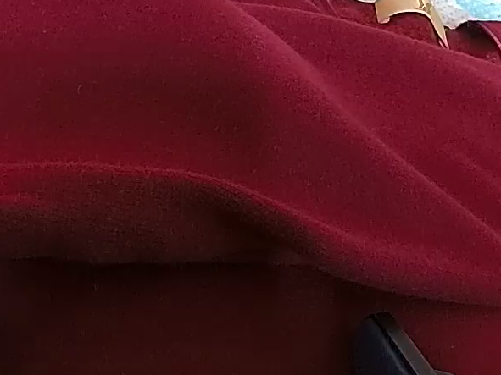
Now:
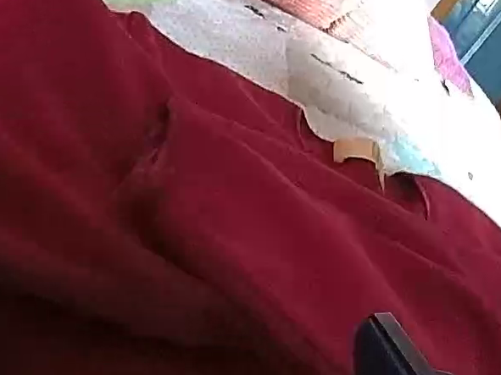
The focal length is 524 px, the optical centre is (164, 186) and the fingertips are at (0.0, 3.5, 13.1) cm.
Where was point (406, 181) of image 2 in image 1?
[473, 30]
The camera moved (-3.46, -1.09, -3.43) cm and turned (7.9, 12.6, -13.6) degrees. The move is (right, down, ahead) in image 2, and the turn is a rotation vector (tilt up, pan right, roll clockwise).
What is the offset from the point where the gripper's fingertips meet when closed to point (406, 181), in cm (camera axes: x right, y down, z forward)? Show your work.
Match in image 1: (473, 30)
Lens distortion: too large to triangulate
Depth by eye ≈ 30.5 cm
Right of the camera ≈ 15.2 cm
Down from the camera ≈ -0.3 cm
From the fingertips = (right, down, depth) - fingertips = (15.2, -0.3, 30.5) - (0.0, 3.5, 13.1) = (15.2, -3.8, 17.4) cm
Between the fingers? no
